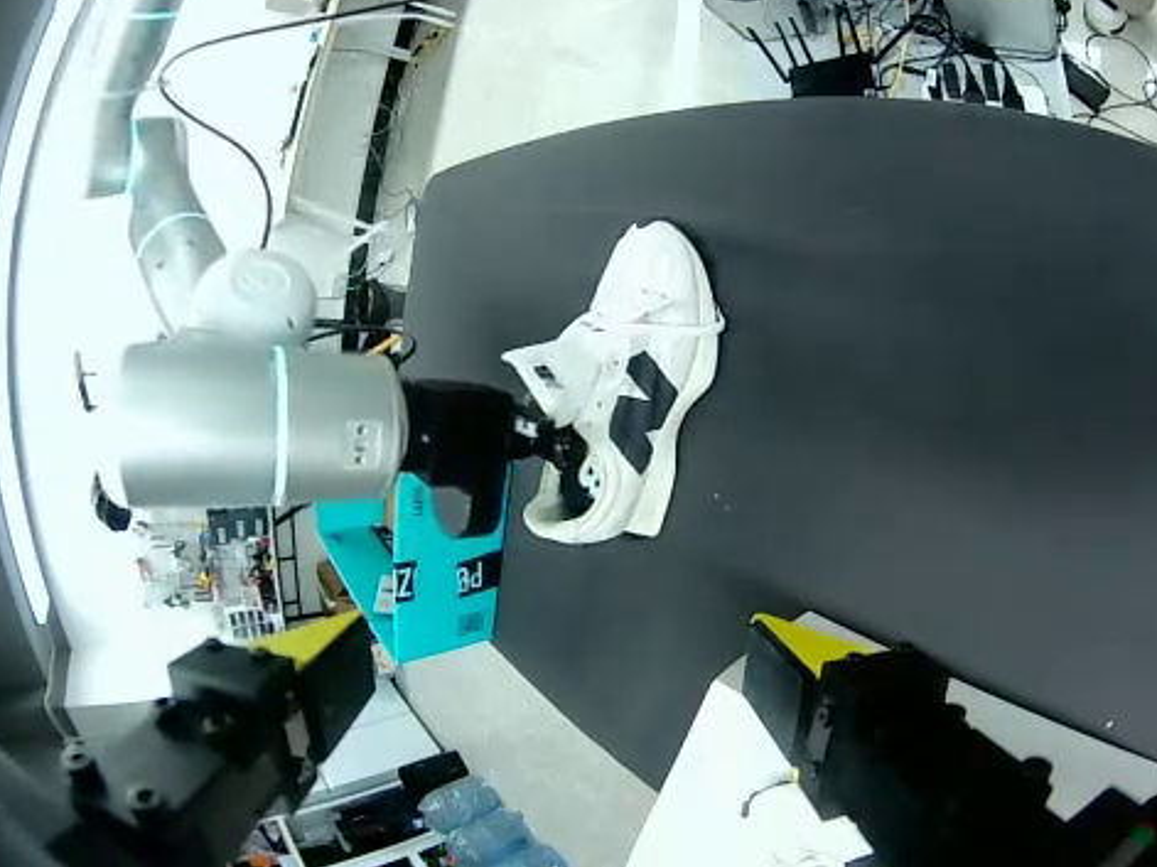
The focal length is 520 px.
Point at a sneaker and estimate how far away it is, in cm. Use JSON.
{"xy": [630, 367], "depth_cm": 40.8}
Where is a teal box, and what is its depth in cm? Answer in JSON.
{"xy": [423, 590], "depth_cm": 62.1}
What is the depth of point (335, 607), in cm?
316.0
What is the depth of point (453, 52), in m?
2.296
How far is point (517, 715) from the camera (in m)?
2.121
